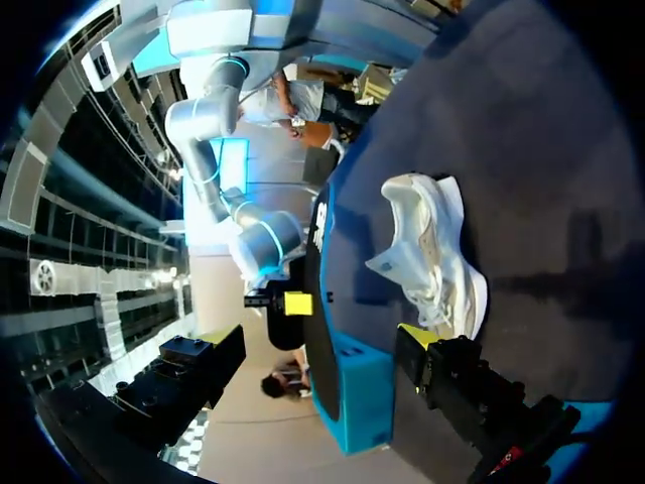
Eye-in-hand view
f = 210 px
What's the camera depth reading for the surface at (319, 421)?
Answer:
about 70.9 in
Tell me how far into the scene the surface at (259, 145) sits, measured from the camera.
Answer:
about 84.1 in
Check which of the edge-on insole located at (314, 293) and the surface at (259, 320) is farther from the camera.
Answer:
the surface at (259, 320)
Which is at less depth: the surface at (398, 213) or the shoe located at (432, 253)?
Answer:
the shoe located at (432, 253)
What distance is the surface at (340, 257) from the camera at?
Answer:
about 31.4 in
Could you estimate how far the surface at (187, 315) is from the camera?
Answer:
about 195.9 in
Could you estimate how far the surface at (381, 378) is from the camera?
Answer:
about 16.9 in
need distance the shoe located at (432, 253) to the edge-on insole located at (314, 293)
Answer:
about 5.9 in
